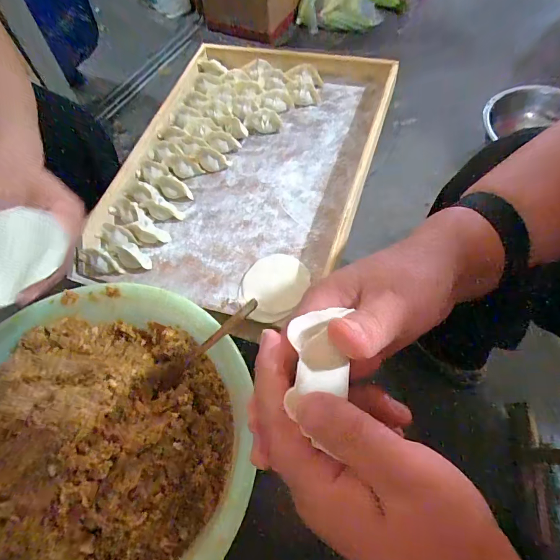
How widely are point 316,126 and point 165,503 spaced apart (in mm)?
530

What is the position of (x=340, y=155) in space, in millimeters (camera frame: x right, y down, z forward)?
(89, -183, 535)

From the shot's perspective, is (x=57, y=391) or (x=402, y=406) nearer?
(x=402, y=406)

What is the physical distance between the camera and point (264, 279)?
445mm

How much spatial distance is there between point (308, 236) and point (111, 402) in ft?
0.953

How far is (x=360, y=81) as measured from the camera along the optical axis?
0.612 m

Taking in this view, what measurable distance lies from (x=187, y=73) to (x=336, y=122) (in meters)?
0.264

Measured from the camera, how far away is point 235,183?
0.533 meters

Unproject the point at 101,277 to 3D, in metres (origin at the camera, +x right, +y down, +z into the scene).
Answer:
(-0.236, -0.004, 0.481)

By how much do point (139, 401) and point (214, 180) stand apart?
1.065 feet

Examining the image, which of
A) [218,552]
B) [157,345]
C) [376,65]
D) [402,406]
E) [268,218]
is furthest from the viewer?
[376,65]

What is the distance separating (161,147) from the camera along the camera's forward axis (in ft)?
1.781

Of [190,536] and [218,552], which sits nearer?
[218,552]

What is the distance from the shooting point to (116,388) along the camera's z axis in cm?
34.6

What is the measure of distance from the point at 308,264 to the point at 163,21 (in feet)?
5.308

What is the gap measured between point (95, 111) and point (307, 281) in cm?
101.0

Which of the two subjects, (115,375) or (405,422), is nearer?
(405,422)

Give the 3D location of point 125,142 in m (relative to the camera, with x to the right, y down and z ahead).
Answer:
(-0.468, -0.417, 1.098)

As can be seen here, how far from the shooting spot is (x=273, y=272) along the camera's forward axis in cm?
44.8

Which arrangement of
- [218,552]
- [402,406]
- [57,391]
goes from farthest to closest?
[57,391] → [218,552] → [402,406]

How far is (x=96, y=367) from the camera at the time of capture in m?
0.355

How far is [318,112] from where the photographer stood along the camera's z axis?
0.585m

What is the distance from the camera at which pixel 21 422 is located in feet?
1.024
